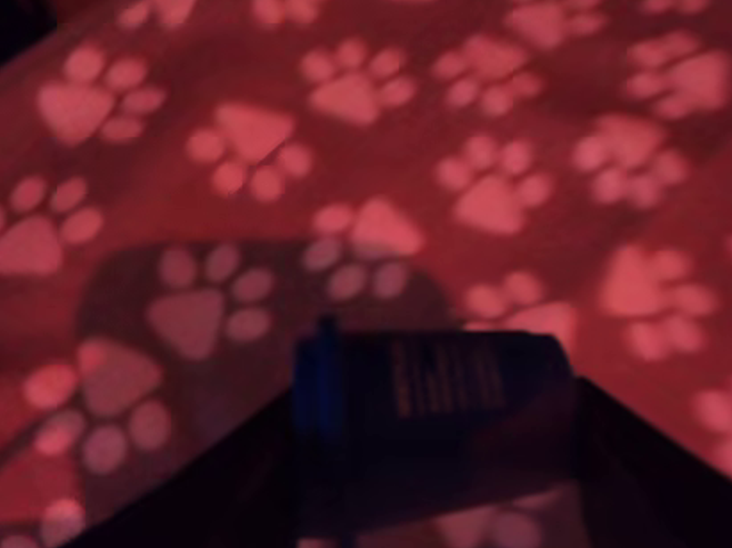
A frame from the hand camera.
Prompt: What's the z-distance of the dark blue coffee capsule at pixel column 424, row 426 from the camera?
Response: 11.1cm

Prompt: I want to know how far the spot at column 2, row 153 is from the table at pixel column 579, row 116.
Response: 16.7cm

Prompt: How far from the camera would you say the spot at column 2, row 153 is?
Response: 22.3cm

Prompt: Has the table at pixel column 579, row 116 got more than 40cm of space between it and the camera?
Response: no

Prompt: does the spot at column 711, row 47 sit further than 40cm away from the lens
Response: no

